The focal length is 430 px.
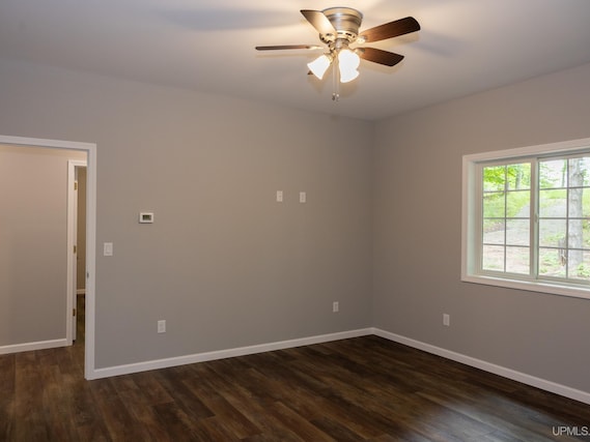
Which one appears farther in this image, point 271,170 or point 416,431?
point 271,170

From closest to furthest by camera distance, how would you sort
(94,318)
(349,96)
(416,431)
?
(416,431) < (94,318) < (349,96)

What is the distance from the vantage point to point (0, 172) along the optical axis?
4482 millimetres

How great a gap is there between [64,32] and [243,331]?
3.13 m

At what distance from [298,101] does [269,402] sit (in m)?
2.97

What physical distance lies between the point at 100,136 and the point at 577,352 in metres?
4.39

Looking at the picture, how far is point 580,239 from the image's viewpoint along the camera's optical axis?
3673 millimetres

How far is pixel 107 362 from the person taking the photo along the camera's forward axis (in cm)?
382

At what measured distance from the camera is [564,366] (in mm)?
3617

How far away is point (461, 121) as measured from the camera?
444 centimetres

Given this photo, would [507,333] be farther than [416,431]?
Yes

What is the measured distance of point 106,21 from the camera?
108 inches

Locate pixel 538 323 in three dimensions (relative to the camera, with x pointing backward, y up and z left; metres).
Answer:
(-3.80, -0.88, -2.10)

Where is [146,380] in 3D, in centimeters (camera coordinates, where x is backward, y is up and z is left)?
(-376, -140, 130)

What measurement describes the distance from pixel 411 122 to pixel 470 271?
180 cm

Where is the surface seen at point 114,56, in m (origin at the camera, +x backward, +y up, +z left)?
(-3.35, 1.29, 1.41)

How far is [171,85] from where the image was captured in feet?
13.3

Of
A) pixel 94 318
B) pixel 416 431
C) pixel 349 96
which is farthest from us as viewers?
pixel 349 96

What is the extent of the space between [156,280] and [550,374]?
11.6 feet

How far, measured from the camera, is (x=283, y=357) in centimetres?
449

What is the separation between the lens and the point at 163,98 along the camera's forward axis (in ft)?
13.4

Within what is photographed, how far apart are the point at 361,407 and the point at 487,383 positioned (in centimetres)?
128

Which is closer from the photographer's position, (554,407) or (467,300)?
(554,407)
